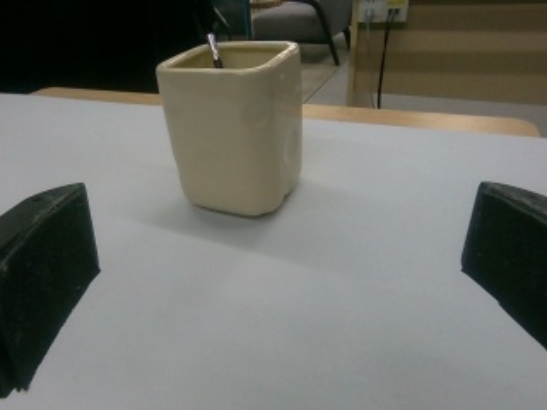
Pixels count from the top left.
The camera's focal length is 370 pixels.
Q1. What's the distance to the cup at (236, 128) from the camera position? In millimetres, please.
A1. 230 mm

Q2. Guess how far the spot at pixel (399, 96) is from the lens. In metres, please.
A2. 1.649 m

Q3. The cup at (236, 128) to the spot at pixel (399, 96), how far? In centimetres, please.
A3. 158.7 cm

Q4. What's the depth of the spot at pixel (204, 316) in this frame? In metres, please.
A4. 0.201 m

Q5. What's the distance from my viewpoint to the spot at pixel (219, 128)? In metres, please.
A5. 0.233 m

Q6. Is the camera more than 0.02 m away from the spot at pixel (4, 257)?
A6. yep

